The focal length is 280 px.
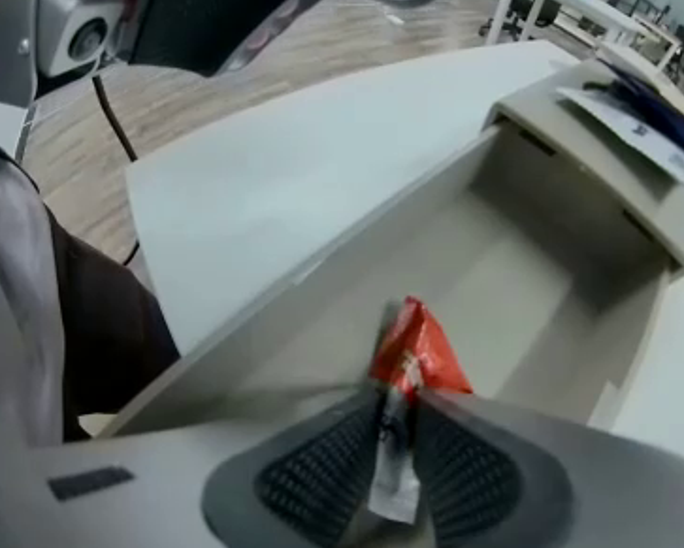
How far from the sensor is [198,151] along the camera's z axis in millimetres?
184

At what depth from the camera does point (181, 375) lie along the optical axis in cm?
8.6

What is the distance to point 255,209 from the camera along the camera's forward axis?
6.38 inches

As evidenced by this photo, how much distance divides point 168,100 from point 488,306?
2006 mm

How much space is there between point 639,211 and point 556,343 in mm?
71

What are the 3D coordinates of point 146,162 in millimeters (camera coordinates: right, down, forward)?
(-142, -74, 181)

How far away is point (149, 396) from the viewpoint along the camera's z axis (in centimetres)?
8.2

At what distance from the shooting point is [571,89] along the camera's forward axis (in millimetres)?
104

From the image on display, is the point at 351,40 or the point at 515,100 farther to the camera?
the point at 351,40

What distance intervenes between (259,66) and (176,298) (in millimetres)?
2002

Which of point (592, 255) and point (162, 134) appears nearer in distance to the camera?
point (592, 255)

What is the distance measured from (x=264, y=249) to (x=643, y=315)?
0.587ft

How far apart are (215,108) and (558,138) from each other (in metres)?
1.74

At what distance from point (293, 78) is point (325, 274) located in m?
1.84

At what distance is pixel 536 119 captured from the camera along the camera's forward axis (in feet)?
0.32

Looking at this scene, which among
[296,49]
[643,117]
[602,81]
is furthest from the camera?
[296,49]

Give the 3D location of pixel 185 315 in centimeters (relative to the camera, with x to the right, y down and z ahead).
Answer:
(-7.7, 2.1, 13.6)

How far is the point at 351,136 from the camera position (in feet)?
0.62

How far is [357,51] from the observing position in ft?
5.44

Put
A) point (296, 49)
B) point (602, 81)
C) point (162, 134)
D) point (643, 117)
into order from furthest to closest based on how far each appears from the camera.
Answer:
point (296, 49)
point (162, 134)
point (602, 81)
point (643, 117)

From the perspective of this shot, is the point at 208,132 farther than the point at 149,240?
Yes

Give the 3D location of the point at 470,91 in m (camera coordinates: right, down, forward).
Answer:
(0.115, -0.173, 0.218)

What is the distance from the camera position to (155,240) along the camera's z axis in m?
0.15
